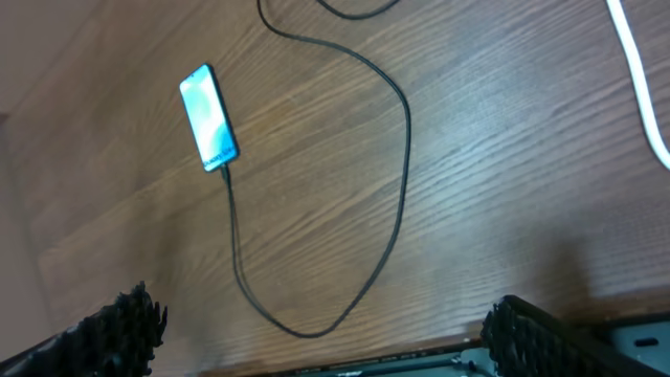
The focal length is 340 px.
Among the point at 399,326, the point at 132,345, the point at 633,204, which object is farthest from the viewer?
the point at 399,326

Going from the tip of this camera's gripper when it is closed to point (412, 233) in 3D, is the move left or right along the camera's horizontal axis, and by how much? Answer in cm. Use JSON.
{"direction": "right", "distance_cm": 9.5}

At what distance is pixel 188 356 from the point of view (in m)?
0.604

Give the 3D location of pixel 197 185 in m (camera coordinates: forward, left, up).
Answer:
(0.564, 0.224, 0.002)

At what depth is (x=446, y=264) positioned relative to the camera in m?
0.380

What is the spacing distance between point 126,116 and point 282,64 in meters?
0.375

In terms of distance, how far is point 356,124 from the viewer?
42.1 centimetres

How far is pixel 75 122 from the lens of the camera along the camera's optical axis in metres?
0.739

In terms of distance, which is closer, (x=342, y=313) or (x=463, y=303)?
(x=463, y=303)

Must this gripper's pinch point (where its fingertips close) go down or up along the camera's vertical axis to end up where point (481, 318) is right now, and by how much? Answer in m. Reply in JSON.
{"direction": "down", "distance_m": 0.108}

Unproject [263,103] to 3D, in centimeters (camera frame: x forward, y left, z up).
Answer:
(48.8, 9.9, 12.0)

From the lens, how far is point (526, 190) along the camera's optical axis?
0.339 m

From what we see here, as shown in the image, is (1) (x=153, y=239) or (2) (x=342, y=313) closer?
(2) (x=342, y=313)

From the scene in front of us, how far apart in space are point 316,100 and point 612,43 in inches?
12.11

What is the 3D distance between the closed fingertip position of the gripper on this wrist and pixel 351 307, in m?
0.368

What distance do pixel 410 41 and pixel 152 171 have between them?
500 millimetres

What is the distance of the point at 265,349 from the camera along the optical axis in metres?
0.517

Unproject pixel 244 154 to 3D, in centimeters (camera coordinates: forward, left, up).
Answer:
(51.0, 13.1, 4.9)

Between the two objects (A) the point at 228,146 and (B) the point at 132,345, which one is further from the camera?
(A) the point at 228,146

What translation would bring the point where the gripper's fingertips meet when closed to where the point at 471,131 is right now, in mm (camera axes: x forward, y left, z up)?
(264, -148, 94)

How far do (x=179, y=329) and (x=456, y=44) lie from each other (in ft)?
2.074

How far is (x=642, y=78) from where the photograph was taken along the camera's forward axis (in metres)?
0.289

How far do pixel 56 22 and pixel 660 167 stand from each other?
995mm

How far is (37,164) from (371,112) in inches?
35.28

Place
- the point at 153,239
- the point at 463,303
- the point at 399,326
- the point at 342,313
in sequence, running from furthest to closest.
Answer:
the point at 153,239, the point at 342,313, the point at 399,326, the point at 463,303

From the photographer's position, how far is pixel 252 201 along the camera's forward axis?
509 mm

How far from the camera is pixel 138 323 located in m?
0.083
